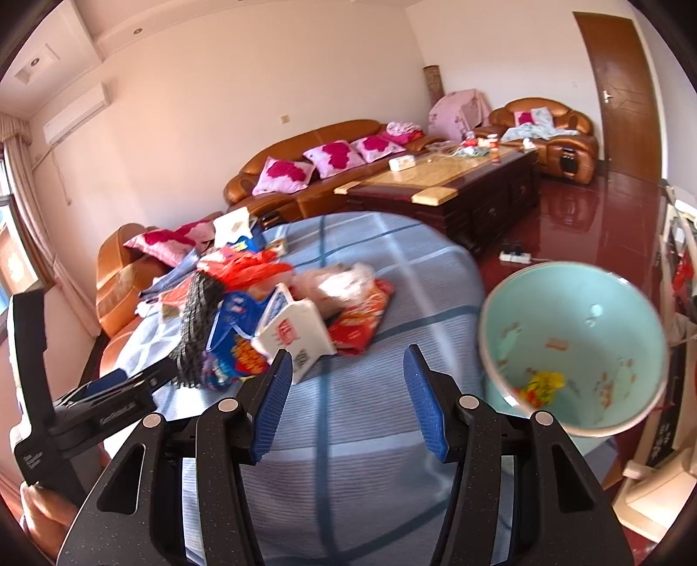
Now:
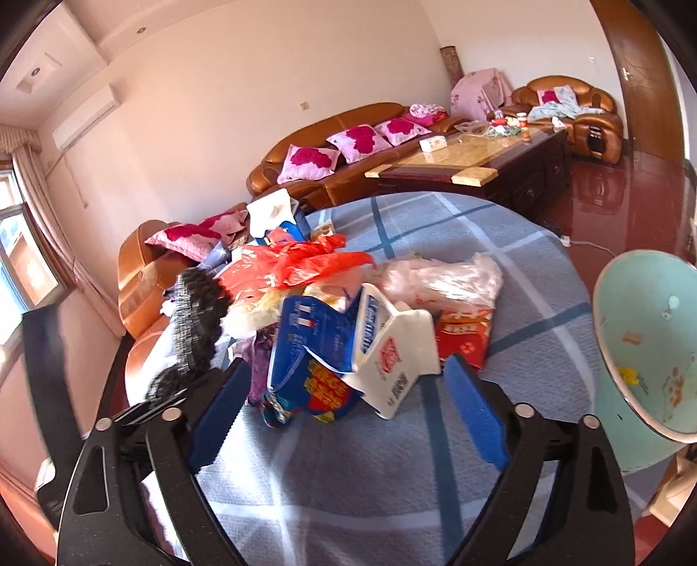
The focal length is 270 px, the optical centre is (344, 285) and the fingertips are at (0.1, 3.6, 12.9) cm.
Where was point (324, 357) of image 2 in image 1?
[246, 332]
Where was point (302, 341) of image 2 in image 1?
[233, 321]
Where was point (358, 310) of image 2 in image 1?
[269, 301]
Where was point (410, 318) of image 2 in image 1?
[301, 307]
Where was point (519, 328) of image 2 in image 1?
[401, 323]
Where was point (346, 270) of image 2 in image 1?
[272, 276]
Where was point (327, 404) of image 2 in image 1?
[249, 369]
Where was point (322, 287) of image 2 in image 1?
[258, 288]
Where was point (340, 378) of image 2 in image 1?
[250, 343]
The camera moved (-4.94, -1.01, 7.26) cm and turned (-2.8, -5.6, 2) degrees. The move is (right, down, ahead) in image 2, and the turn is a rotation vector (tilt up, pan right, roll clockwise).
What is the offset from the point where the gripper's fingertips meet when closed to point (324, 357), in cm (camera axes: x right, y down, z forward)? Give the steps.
In image 1: (246, 332)
Lens distortion: too large to triangulate
Estimated depth ≈ 13.9 cm
Right of the camera = (x - centre x) × depth / focal length = (324 - 344) × 13.9 / 270 = -1.0 cm
Down from the camera = (y - centre y) × depth / focal length = (357 - 285) × 13.9 / 270 = 3.7 cm
From the fingertips = (right, down, depth) - fingertips = (-1.0, 3.7, 13.9) - (0.1, 3.6, 12.9) = (-1.1, 0.1, 1.0) cm
Between the fingers? maybe
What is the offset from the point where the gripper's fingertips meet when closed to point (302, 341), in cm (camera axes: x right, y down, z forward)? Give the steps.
In image 1: (233, 321)
Lens distortion: too large to triangulate
Estimated depth ≈ 15.4 cm
Right of the camera = (x - centre x) × depth / focal length = (302 - 344) × 15.4 / 270 = -2.4 cm
Down from the camera = (y - centre y) × depth / focal length = (341 - 285) × 15.4 / 270 = 3.2 cm
From the fingertips = (right, down, depth) - fingertips = (-2.4, 3.2, 15.4) - (0.1, 3.6, 12.9) = (-2.5, -0.4, 2.5) cm
Between the fingers? no
